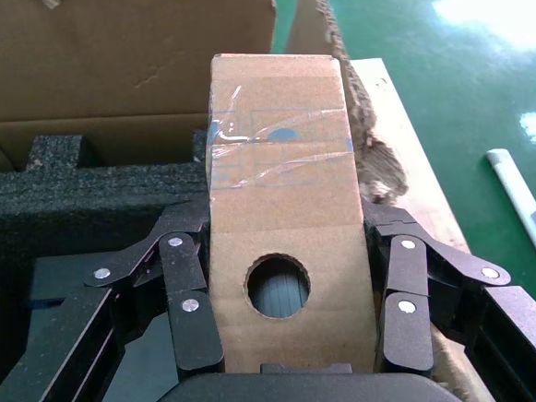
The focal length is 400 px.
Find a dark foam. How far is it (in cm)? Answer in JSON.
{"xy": [50, 199], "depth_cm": 31.7}
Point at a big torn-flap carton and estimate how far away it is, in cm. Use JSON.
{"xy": [96, 41], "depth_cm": 28.7}
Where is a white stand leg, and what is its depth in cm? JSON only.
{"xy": [535, 231], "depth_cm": 120.7}
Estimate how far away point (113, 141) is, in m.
0.371
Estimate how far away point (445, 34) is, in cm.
162.1
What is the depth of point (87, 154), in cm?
35.9
